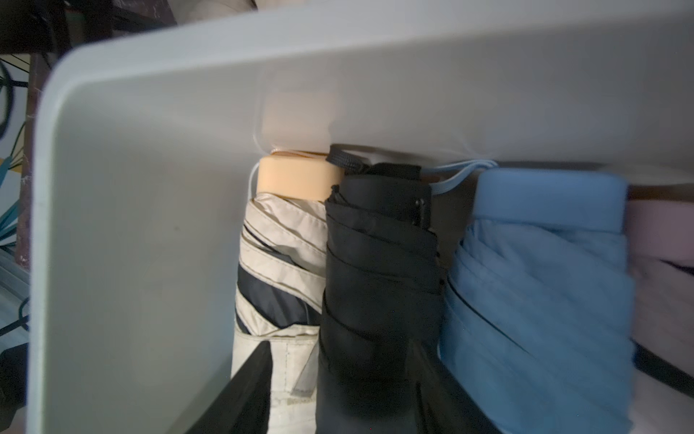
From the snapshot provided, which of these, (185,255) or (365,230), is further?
(185,255)

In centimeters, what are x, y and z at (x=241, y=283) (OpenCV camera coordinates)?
(-5.6, 3.6, 13.8)

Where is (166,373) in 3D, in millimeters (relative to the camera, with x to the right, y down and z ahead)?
(-103, 88, 144)

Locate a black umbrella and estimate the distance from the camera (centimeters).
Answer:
(378,263), 10.3 centimeters

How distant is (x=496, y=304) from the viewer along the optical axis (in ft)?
0.344

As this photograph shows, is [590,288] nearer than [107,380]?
Yes

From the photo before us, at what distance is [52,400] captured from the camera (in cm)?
9.9

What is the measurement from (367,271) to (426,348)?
0.110ft

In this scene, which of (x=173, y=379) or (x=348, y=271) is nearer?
(x=348, y=271)

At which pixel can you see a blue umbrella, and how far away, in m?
(537, 281), 0.100 m

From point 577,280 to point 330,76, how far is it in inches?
4.53

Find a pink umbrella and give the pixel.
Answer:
[660, 263]

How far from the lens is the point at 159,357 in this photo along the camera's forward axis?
139mm

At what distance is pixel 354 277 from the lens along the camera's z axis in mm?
104

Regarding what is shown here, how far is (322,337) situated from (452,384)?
58 millimetres

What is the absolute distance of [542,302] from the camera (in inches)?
3.84

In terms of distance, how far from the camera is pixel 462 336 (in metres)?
0.111

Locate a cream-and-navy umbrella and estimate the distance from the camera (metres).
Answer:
(277, 270), 0.132 metres

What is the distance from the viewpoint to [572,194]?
0.328 ft

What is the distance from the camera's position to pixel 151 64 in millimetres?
72

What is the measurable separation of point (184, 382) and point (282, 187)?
133mm
